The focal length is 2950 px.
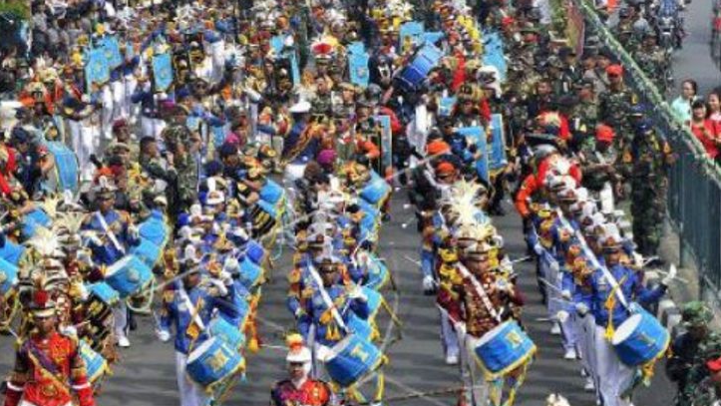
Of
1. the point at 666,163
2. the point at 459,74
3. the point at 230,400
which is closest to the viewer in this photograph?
the point at 230,400

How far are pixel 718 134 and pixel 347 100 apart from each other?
482cm

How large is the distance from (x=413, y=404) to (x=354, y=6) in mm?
29306

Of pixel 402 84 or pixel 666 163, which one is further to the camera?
pixel 402 84

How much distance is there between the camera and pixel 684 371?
2184 cm

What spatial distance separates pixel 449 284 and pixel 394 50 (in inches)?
760

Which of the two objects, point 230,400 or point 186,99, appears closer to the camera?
point 230,400

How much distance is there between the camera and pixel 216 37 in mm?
45746

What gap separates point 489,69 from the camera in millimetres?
38760

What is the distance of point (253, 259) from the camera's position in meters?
27.9

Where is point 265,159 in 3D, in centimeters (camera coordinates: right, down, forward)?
(-113, -52, 3521)

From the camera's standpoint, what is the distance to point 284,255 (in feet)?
112

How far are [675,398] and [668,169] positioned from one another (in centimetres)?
789

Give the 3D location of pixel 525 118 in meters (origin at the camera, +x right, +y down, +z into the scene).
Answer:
(2.01, -1.04, 36.20)

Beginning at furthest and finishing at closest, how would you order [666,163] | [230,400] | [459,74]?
[459,74] → [666,163] → [230,400]

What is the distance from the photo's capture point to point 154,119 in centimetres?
3959

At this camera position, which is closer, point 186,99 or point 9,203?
point 9,203

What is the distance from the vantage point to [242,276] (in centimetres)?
2682

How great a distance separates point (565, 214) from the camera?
90.1ft

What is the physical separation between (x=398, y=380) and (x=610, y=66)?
10.0 meters

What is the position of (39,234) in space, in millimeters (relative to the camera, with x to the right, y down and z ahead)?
(-2949, 293, 27063)

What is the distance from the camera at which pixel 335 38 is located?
4469cm

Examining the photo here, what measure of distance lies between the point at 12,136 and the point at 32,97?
2133 millimetres
